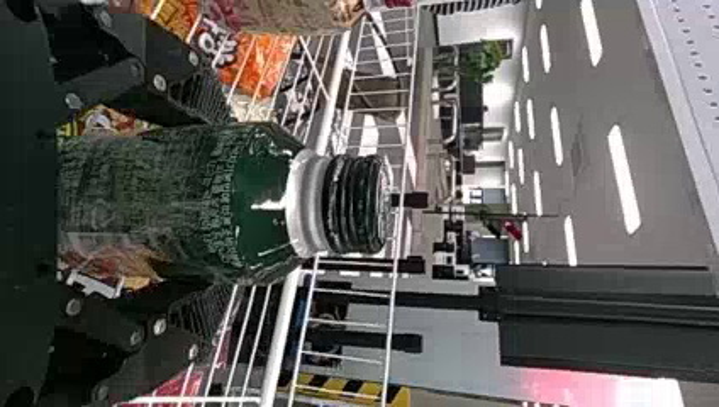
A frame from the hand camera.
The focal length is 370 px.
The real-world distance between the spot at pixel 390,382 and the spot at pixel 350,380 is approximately 0.21m.
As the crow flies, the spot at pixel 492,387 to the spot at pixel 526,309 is 0.82m.
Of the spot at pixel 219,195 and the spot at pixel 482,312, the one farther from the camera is the spot at pixel 482,312.
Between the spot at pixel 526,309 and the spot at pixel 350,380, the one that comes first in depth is the spot at pixel 526,309.
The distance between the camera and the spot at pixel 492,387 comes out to 1.73m.
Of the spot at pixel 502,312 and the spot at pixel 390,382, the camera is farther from the spot at pixel 390,382.
